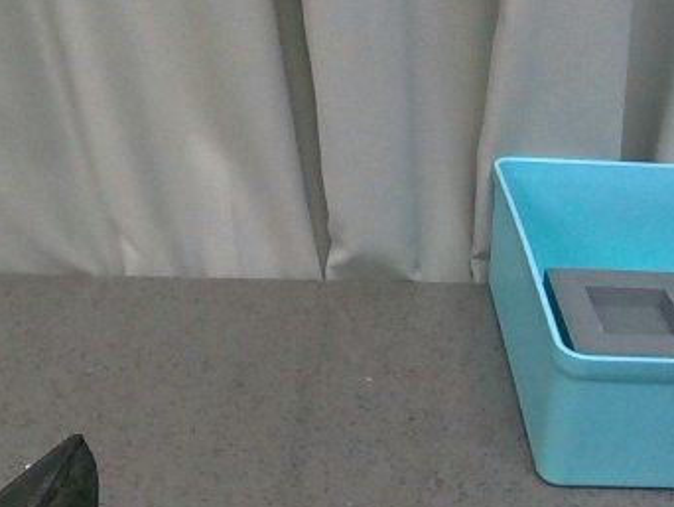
Question: Left or right of the gripper: the blue box at 607,434?
Answer: right

Question: The blue box at 607,434: how far in front of the fingers, along the direction the hand points? Round it.
Answer: 10 inches

